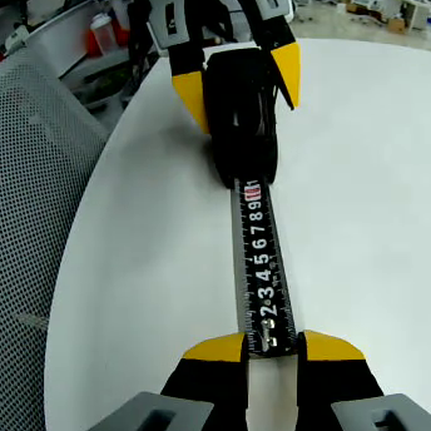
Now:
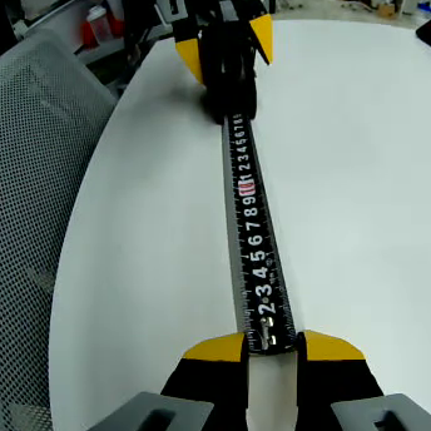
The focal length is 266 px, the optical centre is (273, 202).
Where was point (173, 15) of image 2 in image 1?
[170, 37]
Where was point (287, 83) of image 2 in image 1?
[311, 127]
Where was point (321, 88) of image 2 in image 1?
[352, 136]
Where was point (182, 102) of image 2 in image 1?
[182, 147]
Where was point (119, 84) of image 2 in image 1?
[123, 96]
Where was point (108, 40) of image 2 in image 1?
[112, 51]
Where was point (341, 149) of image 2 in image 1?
[381, 232]
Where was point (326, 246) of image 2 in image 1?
hidden
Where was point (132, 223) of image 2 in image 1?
[123, 323]
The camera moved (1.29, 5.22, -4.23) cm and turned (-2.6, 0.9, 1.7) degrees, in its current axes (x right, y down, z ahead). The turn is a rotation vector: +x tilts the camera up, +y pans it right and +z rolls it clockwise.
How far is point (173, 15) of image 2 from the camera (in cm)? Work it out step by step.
Match in image 1: (170, 37)
Lens distortion: too large to triangulate
Depth by eye ≈ 20.2 cm
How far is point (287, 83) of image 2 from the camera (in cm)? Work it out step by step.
Match in image 1: (311, 127)
Lens distortion: too large to triangulate
Depth by eye ≈ 26.9 cm
